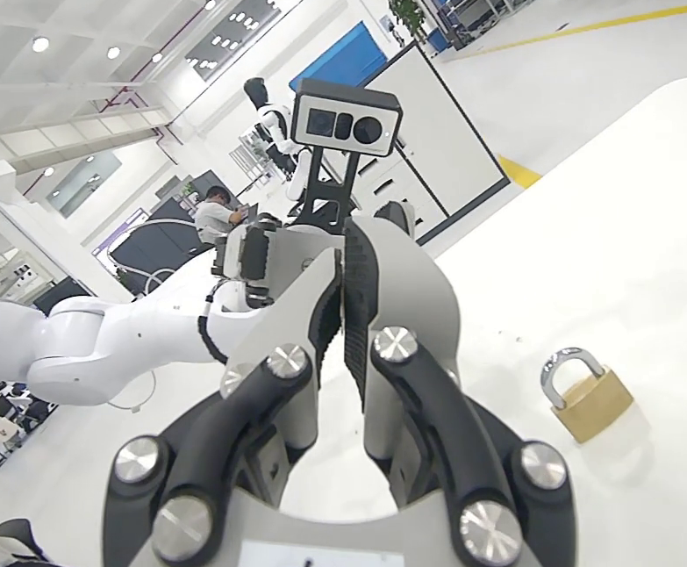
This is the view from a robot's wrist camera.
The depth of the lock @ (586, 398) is 10.5 in.
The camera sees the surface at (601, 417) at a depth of 10.7 in.
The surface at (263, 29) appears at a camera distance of 228.0 in.
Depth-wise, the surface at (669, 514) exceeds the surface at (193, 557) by 6.1 in.
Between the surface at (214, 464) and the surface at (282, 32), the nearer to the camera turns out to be the surface at (214, 464).
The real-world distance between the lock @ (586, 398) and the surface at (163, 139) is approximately 284.7 in.
